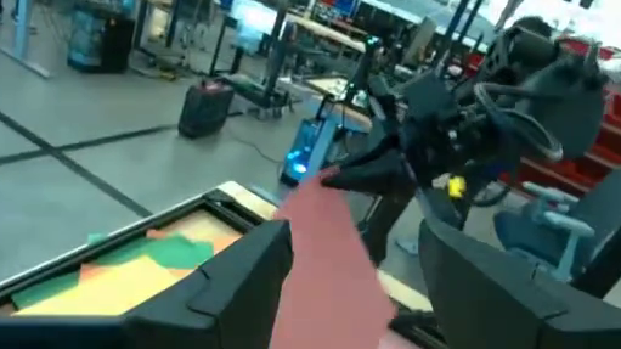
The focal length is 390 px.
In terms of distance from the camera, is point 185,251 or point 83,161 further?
point 83,161

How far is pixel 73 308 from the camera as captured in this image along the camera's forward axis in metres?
0.59

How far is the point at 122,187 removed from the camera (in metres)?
2.36

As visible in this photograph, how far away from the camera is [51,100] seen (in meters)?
3.02

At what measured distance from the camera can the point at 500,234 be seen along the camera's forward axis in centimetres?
254.1

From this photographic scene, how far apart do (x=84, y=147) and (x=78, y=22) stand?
5.205ft

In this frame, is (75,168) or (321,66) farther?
(321,66)

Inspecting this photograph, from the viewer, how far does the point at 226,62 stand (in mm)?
4764

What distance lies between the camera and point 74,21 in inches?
137.93

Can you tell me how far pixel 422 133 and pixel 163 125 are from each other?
3.33 meters

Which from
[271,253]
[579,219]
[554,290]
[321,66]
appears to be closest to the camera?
[554,290]

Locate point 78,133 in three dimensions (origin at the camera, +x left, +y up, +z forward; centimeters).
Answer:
(161.3, 28.8, 272.9)

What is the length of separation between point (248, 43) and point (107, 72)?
1475 millimetres

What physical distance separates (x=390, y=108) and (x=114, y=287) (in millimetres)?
543

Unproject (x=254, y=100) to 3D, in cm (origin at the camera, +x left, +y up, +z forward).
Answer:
(64.0, 85.2, 452.4)

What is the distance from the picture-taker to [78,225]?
1.93m

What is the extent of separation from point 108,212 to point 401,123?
211.1 centimetres

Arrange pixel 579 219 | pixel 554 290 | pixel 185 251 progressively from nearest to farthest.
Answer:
pixel 554 290
pixel 185 251
pixel 579 219

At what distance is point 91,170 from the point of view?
239.2cm

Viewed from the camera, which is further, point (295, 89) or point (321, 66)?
point (321, 66)

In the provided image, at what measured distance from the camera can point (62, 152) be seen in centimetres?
245.9

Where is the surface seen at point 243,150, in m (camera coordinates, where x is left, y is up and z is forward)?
(0.602, 0.220, 3.565)

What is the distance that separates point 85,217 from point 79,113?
4.396 feet
